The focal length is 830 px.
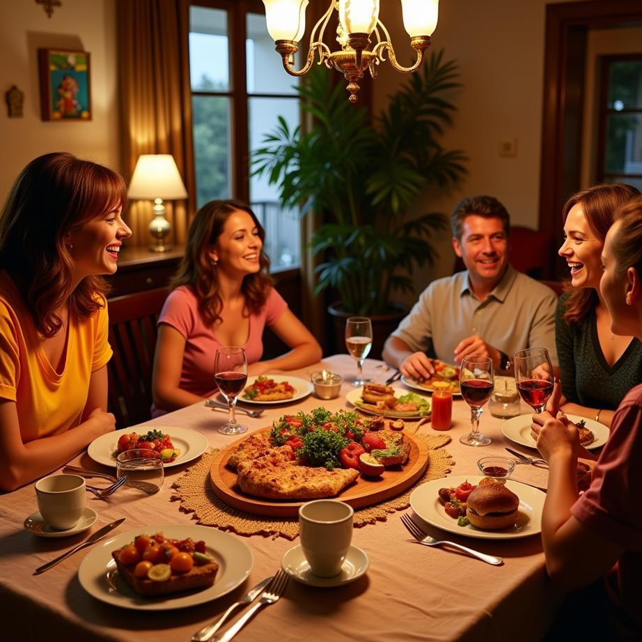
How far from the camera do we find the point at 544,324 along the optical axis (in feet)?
9.33

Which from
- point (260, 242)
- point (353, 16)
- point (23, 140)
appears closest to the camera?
point (353, 16)

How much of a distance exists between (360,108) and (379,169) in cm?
44

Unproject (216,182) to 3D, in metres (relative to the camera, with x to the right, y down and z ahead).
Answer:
(-0.64, -0.86, 5.16)

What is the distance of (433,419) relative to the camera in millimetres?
2067

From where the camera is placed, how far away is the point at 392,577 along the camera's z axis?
135cm

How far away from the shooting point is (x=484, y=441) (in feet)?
6.43

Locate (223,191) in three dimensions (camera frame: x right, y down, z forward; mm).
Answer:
(-608, -813, 5218)

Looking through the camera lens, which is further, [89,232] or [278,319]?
[278,319]

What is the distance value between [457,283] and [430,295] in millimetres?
110

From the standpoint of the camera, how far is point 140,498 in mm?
1650

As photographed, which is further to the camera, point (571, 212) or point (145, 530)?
point (571, 212)

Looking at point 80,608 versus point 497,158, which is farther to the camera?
point 497,158

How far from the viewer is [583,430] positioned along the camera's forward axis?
1.92m

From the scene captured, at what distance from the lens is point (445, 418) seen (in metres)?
2.05

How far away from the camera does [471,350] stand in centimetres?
251

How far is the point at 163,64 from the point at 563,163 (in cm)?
236

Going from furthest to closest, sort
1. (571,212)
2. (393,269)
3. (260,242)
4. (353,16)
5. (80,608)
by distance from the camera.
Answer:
1. (393,269)
2. (260,242)
3. (571,212)
4. (353,16)
5. (80,608)

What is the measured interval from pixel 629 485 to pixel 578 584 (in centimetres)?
20

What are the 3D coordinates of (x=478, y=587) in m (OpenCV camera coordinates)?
(0.25, 0.42, 1.31)

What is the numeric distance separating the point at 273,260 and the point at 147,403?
2.93 m

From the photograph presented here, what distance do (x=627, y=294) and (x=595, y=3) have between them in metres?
3.74

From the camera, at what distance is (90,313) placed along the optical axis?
2.07m
